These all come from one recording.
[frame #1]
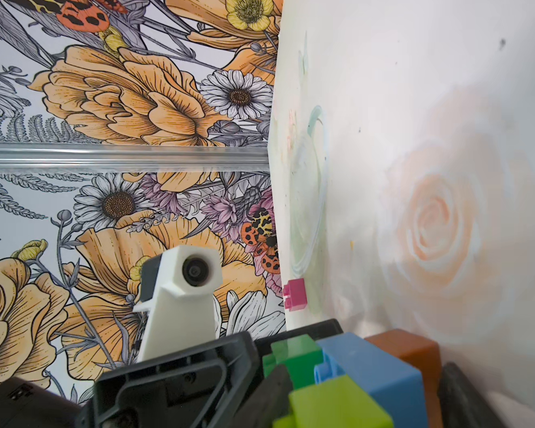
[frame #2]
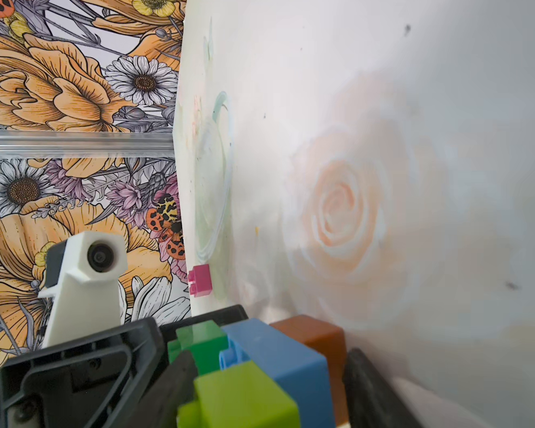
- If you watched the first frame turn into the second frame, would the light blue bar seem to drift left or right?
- left
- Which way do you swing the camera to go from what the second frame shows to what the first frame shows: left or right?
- left
